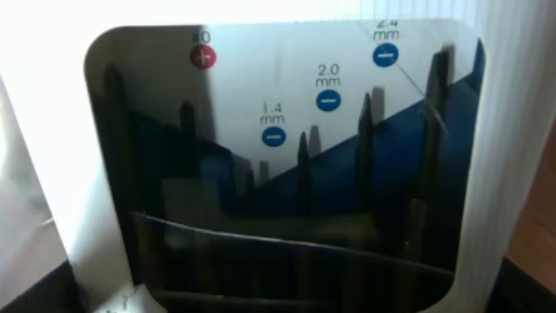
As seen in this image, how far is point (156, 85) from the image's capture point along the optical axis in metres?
0.071

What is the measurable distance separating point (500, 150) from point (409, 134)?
1.3 cm

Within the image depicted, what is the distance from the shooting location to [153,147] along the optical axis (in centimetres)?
7.5

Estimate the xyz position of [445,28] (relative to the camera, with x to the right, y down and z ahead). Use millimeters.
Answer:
(22, -17, 62)

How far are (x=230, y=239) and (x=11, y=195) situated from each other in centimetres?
25.5

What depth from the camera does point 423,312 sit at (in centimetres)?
8.3

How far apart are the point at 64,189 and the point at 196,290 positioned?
0.027m

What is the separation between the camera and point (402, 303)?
83mm

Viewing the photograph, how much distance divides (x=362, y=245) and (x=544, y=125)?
33 mm

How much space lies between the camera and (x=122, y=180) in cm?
7.3

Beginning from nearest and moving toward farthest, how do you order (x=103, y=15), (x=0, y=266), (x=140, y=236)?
(x=103, y=15), (x=140, y=236), (x=0, y=266)

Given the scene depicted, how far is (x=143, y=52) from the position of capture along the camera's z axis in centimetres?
6.8

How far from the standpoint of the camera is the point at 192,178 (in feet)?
0.256

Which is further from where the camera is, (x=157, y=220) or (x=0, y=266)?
(x=0, y=266)

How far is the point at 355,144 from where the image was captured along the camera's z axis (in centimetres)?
7.6

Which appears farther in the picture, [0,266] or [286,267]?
[0,266]

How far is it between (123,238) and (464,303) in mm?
57

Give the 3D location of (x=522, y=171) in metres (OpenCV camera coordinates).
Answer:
(0.036, 0.002, 0.070)

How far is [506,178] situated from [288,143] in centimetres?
3.3

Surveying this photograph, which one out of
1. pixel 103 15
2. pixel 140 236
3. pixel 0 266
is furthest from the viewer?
pixel 0 266

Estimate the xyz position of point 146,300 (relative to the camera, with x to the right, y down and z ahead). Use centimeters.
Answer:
(-2.2, 2.4, 8.2)

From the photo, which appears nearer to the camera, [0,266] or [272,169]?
[272,169]

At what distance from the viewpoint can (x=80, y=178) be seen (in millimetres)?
71
